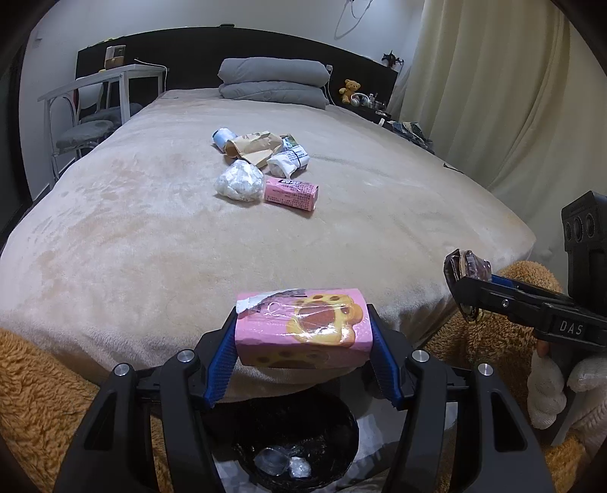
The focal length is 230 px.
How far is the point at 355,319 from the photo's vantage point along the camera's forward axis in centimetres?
9.6

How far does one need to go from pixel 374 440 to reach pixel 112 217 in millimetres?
710

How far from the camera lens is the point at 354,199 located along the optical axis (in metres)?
0.34

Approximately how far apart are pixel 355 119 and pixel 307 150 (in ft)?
3.57

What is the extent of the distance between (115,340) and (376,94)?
2.58 metres

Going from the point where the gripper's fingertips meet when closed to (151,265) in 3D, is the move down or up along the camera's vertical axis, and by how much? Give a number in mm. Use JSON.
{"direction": "up", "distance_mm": 24}

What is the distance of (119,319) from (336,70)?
2.31m

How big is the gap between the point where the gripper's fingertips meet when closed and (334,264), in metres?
0.11

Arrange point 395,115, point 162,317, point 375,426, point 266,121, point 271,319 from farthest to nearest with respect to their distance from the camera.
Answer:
point 395,115 → point 266,121 → point 375,426 → point 162,317 → point 271,319

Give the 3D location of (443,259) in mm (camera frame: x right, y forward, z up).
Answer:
(202, 301, -9)

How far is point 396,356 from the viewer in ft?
0.24

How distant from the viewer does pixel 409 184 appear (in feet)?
1.50

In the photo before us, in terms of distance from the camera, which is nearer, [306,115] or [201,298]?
[201,298]

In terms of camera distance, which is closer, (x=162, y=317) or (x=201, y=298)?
(x=162, y=317)

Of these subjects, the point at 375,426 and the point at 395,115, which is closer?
the point at 375,426

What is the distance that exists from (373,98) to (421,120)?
1.886 ft

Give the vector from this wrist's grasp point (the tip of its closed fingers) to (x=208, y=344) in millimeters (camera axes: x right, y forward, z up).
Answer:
(-37, -51, 0)

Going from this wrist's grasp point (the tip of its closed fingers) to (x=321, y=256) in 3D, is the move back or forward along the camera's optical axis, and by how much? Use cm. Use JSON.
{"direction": "forward", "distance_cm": 10.5}

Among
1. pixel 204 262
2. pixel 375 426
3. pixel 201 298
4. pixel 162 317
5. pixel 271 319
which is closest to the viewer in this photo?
pixel 271 319

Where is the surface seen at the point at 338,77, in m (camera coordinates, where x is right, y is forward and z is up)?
(0.306, 1.686, 1.602)

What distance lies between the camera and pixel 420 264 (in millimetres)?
277

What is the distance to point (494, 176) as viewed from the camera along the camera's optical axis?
3.383 ft

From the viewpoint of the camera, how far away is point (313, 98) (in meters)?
1.21

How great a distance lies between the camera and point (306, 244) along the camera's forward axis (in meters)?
0.24

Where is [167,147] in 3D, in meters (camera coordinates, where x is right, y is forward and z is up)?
(-0.248, 0.339, 0.190)

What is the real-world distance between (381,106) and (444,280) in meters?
2.24

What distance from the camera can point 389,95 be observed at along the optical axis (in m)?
1.93
